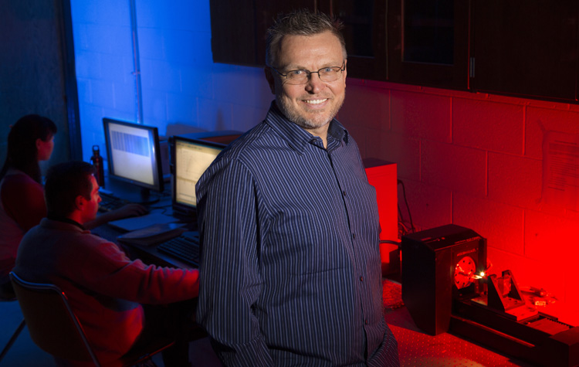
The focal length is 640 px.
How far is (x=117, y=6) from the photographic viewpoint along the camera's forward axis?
14.8 feet

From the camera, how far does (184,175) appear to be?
10.7 ft

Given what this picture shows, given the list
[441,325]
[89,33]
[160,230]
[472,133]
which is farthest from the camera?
[89,33]

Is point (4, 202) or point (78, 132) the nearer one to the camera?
point (4, 202)

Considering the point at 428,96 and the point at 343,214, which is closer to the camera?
the point at 343,214

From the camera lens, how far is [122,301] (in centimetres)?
235

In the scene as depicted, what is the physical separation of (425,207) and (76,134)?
3563mm

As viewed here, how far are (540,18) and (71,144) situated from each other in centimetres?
441

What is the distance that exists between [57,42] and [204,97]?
196 centimetres

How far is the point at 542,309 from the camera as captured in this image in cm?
217

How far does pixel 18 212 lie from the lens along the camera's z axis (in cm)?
312

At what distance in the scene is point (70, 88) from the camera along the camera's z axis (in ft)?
17.1

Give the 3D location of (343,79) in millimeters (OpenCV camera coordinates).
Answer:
(127, -242, 1504)

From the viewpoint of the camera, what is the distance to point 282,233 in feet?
4.42

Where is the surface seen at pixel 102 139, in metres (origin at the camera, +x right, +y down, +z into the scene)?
(-1.48, -0.35, 5.09)

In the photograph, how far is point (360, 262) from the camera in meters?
1.46

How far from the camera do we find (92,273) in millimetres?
2189

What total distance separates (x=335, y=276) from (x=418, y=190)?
1.35 metres

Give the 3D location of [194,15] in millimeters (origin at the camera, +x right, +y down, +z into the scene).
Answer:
(-557, -986, 3781)

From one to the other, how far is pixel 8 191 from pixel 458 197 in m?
2.11

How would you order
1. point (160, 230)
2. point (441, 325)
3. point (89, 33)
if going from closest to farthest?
1. point (441, 325)
2. point (160, 230)
3. point (89, 33)

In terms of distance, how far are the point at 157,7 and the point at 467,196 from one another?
251cm

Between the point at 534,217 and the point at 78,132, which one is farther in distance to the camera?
the point at 78,132
